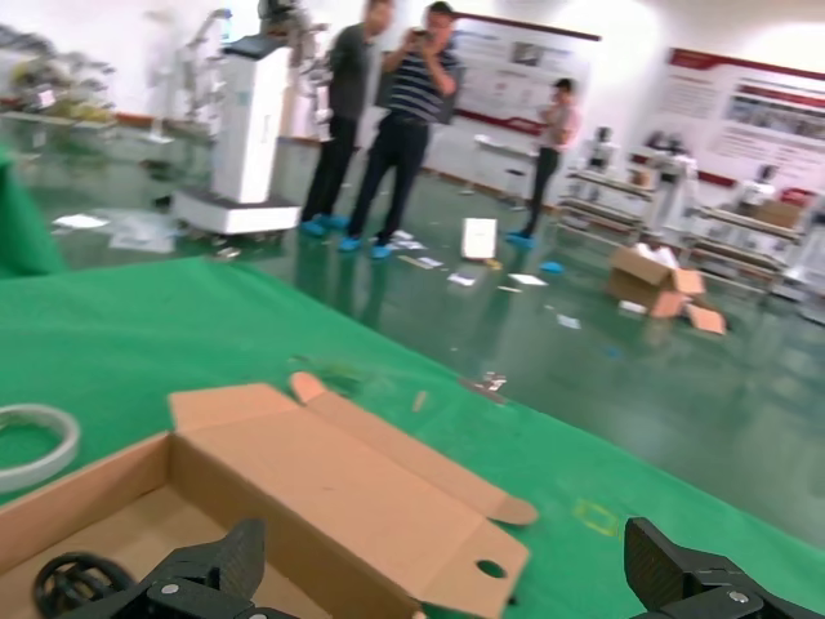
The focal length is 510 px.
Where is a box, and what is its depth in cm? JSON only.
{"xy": [377, 535], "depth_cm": 37.1}
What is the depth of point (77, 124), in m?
4.25
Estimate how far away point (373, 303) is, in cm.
296.9
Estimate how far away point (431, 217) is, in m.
5.40
